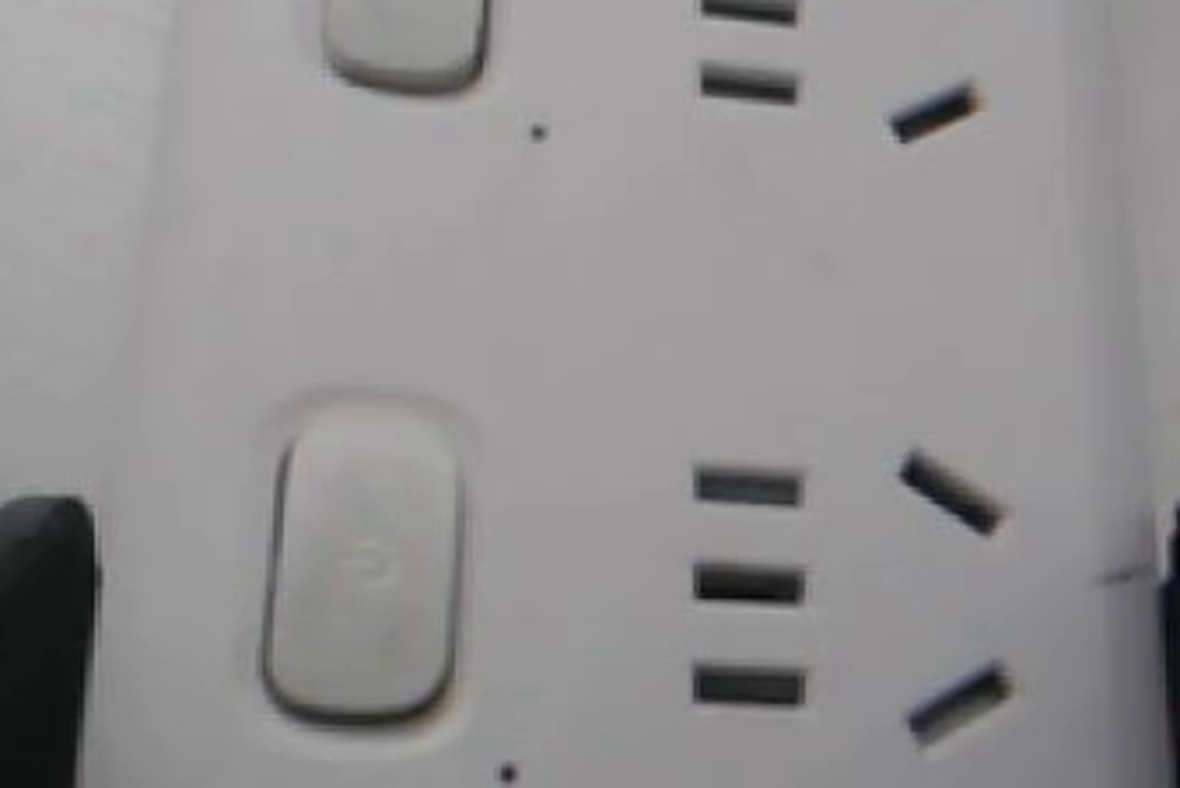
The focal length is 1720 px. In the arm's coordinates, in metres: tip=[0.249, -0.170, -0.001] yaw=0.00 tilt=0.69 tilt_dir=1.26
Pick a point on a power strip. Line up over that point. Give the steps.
Power strip: pixel (628, 281)
Spot straight below the gripper: (644, 693)
Error right in the picture ~ -0.004 m
Error up in the picture ~ 0.026 m
Picture right, in the arm's axes = (cos(yaw), sin(yaw)) = (cos(0.00), sin(0.00)) = (1.000, 0.000)
Picture up, in the arm's axes = (-sin(yaw), cos(yaw)) = (0.000, 1.000)
Move = error right * picture right + error up * picture up = -0.004 * (1.000, 0.000) + 0.026 * (0.000, 1.000) = (-0.004, 0.026) m
Goal = tip + move = (0.249, -0.170) + (-0.004, 0.026) = (0.245, -0.144) m
Length of the move = sqrt((-0.004)**2 + 0.026**2) = 0.026 m
Lined up before the move (within 0.02 m)? 0.026 >= 0.02, so no
